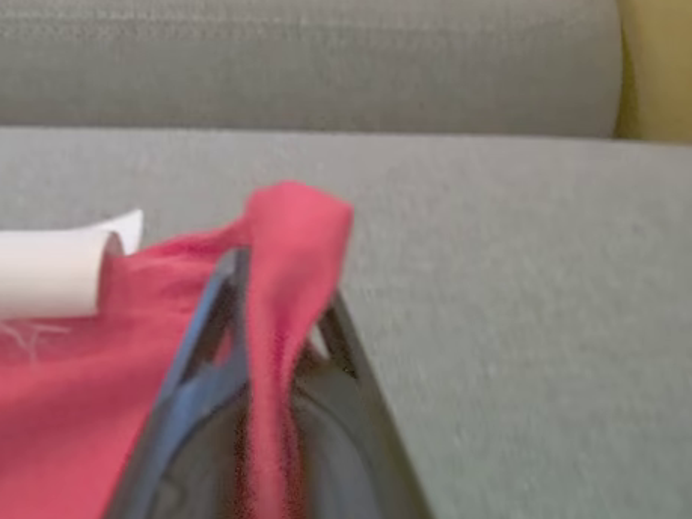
sensor-to-pixel x=477, y=498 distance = 18.5 cm
more distant of pixel x=290, y=144 / pixel x=374, y=325 = Pixel x=290, y=144
estimated 3D distance, pixel x=477, y=498 to pixel x=290, y=144 = 15.0 cm
pixel x=465, y=148 depth value = 28.8 cm
range to pixel x=466, y=159 = 28.1 cm
lens-to-pixel x=680, y=65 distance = 40.4 cm
pixel x=465, y=148 → pixel x=680, y=65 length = 18.5 cm
